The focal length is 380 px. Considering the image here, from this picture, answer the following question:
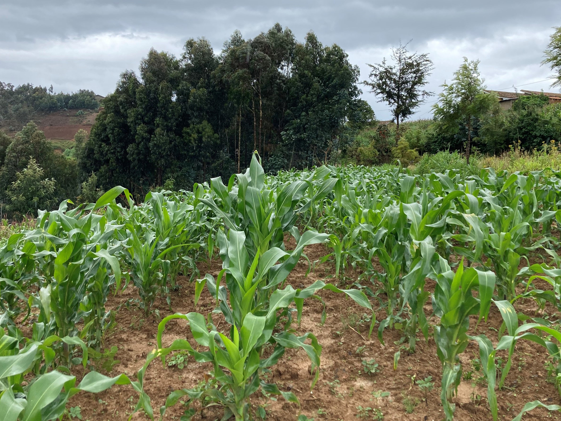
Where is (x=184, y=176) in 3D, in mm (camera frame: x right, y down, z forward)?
(-7653, -2717, 30854)

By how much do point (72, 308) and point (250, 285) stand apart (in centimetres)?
115

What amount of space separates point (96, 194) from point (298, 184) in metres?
34.8

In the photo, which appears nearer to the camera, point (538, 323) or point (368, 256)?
point (538, 323)

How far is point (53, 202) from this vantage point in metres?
39.2

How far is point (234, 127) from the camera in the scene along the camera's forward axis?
3181 cm

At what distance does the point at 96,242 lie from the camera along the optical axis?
2364mm

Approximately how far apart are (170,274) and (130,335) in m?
0.68

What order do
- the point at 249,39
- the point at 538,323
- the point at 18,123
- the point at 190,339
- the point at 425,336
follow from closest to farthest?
the point at 538,323 < the point at 425,336 < the point at 190,339 < the point at 249,39 < the point at 18,123

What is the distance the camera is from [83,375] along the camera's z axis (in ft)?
7.42

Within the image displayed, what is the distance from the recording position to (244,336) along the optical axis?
1541mm

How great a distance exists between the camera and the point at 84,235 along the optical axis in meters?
2.36

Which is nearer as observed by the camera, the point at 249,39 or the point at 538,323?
the point at 538,323

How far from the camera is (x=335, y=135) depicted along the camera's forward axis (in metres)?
27.5

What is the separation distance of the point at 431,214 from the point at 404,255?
1.15ft

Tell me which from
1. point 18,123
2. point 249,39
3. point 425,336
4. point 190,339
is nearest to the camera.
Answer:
point 425,336

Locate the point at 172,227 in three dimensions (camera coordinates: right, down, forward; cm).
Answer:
(-86, 14, 310)

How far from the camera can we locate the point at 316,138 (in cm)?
2719

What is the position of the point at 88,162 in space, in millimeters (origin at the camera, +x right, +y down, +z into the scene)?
(-16921, -4227, 34532)

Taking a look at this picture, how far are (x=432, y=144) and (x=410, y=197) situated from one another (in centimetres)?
2065

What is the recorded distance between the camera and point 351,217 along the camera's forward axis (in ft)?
10.8

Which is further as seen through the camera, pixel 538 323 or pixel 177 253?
pixel 177 253

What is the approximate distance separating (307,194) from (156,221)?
2.24m
